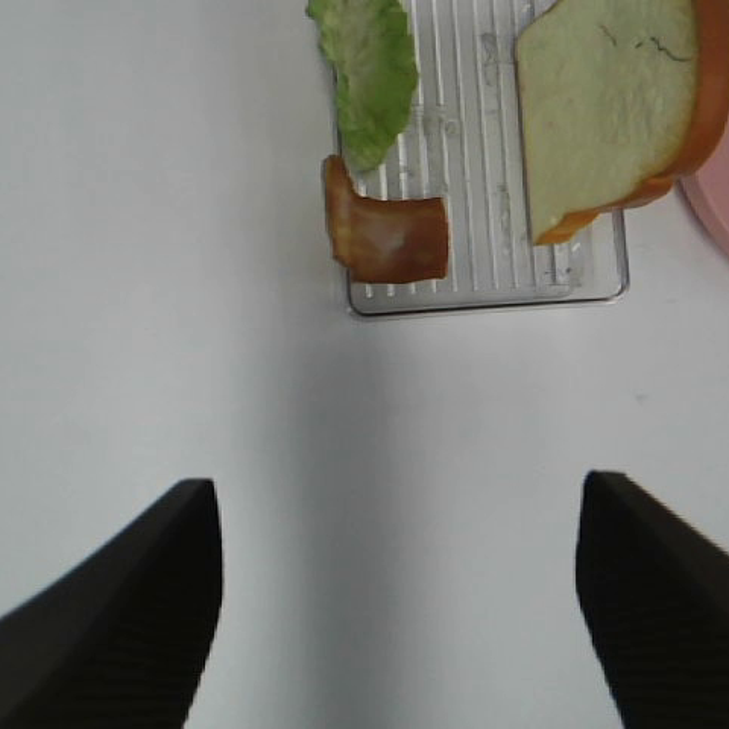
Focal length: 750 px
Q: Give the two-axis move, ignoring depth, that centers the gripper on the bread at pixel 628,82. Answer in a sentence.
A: Aligning the claw with the bread at pixel 628,82 in the gripper's frame takes 9.7 centimeters right and 5.8 centimeters up.
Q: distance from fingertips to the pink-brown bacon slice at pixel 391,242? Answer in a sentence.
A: The Euclidean distance from the gripper fingertips to the pink-brown bacon slice at pixel 391,242 is 26.4 centimeters.
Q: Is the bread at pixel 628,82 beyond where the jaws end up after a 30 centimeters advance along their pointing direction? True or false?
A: false
